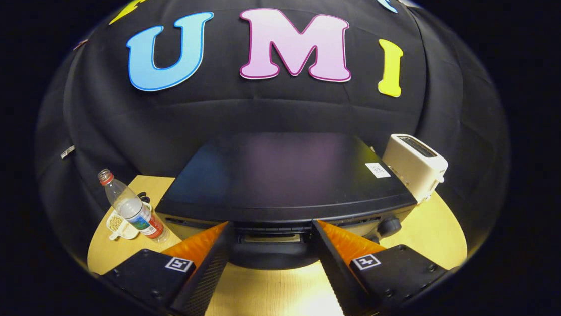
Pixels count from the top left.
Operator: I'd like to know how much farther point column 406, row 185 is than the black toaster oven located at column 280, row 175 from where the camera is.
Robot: about 17.3 centimeters
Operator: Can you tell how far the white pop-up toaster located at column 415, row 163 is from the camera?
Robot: about 33.5 centimeters
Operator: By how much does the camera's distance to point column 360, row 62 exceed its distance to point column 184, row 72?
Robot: about 6.3 centimeters
